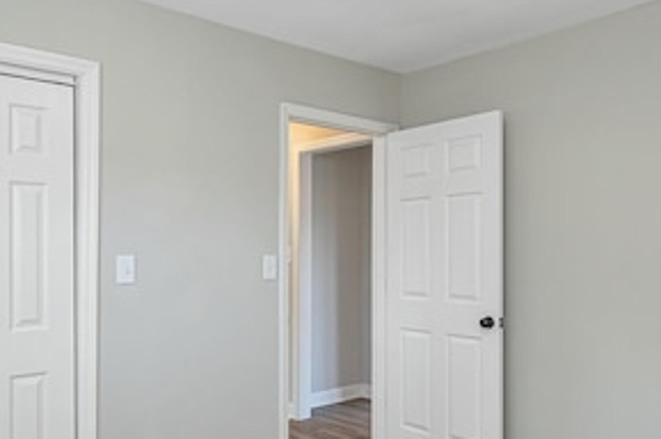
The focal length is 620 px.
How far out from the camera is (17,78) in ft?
8.52

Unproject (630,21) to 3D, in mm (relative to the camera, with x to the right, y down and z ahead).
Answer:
(1402, -902, 3101)

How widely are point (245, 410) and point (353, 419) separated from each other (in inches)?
80.3

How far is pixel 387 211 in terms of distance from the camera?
4.00 metres

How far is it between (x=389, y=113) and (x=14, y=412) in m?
2.75

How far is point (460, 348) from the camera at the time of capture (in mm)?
3505

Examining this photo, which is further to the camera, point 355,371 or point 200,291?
point 355,371

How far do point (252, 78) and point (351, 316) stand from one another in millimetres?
3003

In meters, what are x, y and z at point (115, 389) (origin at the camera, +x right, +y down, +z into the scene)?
(-0.96, 0.77, 2.70)

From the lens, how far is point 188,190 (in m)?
3.04

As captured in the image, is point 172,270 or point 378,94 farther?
point 378,94

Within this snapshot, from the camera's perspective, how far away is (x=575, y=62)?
10.8 ft

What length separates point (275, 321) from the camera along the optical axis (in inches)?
132

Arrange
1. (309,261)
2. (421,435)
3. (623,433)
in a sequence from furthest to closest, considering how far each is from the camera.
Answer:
(309,261)
(421,435)
(623,433)

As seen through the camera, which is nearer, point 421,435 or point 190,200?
point 190,200

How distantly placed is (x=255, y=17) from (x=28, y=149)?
124 cm

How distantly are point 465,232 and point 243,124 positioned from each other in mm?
1345

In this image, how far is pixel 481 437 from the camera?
3335 millimetres

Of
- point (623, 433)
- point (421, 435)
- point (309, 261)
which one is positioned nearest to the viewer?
point (623, 433)

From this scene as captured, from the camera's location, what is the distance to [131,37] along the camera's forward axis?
115 inches

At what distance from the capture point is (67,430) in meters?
2.56

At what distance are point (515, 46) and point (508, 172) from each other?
669 millimetres

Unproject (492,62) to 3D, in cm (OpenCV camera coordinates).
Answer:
(91, -85, 367)
